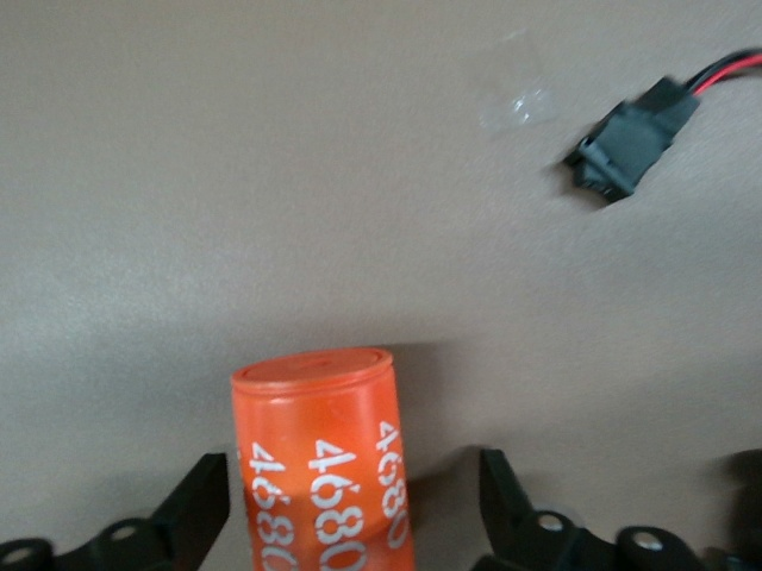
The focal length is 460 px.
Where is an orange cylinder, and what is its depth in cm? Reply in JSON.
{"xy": [316, 413], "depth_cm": 11.2}
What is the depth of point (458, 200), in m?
0.150
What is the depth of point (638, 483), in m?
0.149
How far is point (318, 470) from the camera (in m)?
0.112
